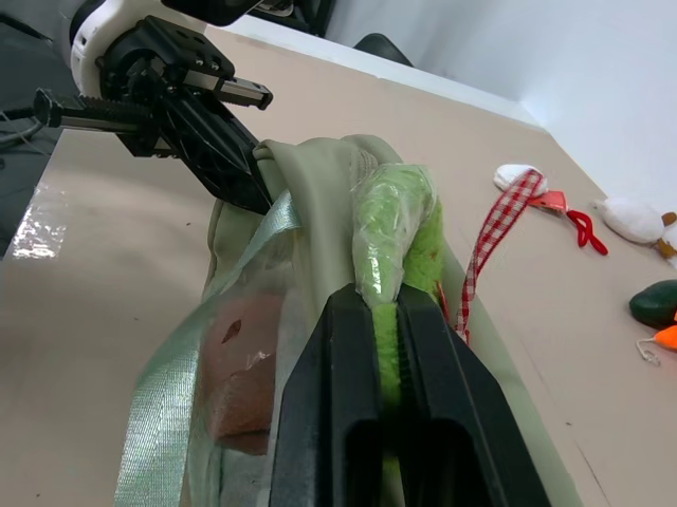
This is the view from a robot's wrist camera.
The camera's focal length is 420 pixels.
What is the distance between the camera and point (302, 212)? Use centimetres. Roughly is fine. 12
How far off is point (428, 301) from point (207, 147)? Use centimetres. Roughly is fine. 13
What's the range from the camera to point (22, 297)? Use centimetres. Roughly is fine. 24
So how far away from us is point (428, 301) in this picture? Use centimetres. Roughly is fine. 8
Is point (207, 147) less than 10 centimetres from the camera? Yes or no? no
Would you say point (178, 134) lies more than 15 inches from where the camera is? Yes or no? no
